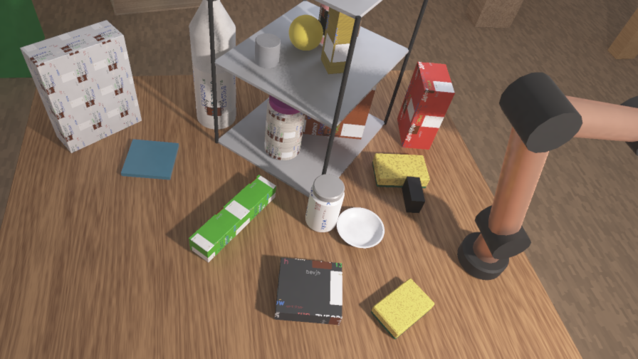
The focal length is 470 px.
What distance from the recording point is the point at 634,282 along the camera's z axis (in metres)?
1.879

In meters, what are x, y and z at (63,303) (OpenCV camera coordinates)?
(-0.415, 0.201, 0.756)

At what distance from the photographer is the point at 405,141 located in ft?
3.532

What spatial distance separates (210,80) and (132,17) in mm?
1939

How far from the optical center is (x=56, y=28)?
2415mm

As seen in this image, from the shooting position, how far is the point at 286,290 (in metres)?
0.788

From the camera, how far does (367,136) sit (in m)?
1.093

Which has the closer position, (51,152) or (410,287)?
(410,287)

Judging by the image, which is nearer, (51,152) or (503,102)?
(503,102)

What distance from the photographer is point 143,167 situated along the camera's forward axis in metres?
0.942

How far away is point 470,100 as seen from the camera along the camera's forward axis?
8.190 ft

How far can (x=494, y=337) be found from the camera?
818 millimetres

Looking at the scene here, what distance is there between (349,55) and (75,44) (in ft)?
1.668

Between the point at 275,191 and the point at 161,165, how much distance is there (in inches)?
9.49

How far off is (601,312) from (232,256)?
1579 millimetres

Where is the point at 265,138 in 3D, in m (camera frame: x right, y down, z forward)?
(-0.113, -0.087, 0.987)

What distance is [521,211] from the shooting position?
740 mm

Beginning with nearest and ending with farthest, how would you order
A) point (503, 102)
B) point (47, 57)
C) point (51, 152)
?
1. point (503, 102)
2. point (47, 57)
3. point (51, 152)

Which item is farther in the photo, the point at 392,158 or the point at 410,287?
the point at 392,158

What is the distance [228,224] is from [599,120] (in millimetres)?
609

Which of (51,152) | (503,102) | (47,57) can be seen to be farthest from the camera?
(51,152)

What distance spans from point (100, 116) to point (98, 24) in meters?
0.180

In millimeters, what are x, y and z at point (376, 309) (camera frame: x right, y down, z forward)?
(98, 223, 797)
